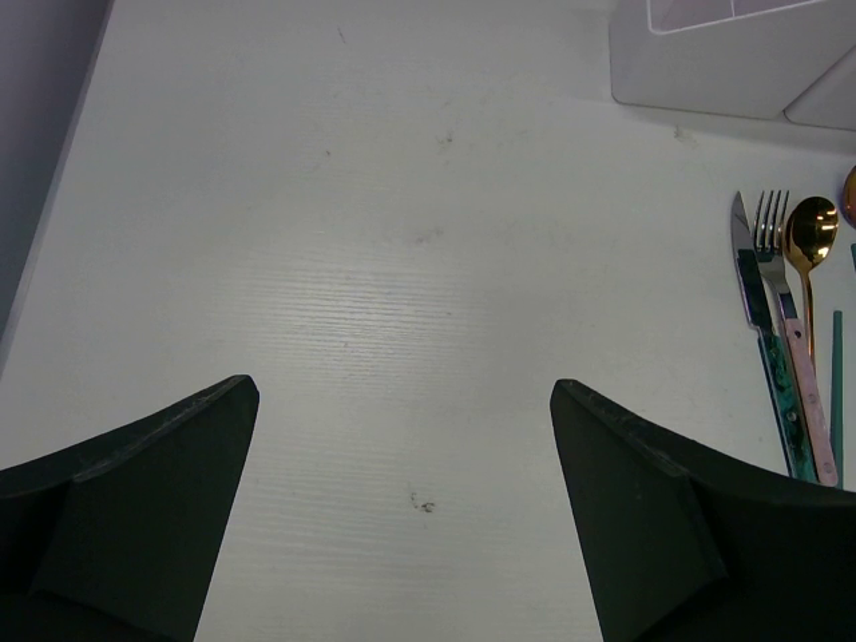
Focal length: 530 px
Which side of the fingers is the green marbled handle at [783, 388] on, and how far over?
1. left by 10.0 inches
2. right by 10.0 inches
2. right by 10.0 inches

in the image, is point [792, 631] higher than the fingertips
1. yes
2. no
2. no

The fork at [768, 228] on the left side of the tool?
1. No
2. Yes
1. No

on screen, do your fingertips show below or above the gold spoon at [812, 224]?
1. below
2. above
1. below

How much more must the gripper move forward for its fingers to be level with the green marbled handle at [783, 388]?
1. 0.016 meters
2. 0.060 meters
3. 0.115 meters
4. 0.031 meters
3. 0.115 meters

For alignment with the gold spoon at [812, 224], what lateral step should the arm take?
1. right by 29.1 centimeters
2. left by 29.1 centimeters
1. right by 29.1 centimeters

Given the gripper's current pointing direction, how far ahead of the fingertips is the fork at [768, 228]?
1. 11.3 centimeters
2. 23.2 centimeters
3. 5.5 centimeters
2. 23.2 centimeters

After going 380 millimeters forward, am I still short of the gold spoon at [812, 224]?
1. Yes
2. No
2. No

